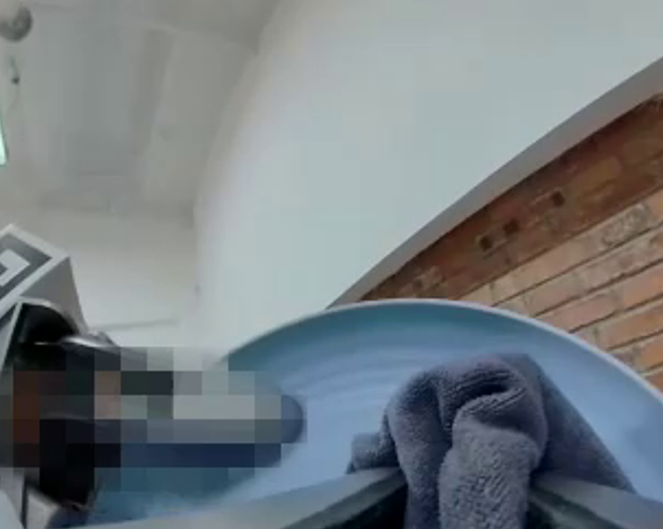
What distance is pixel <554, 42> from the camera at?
0.432 m

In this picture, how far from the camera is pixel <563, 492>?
0.056 m

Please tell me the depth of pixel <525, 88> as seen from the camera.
0.484 m

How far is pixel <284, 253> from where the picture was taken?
1.310 m

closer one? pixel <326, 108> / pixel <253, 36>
pixel <326, 108>

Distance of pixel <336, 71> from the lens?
1.023 m

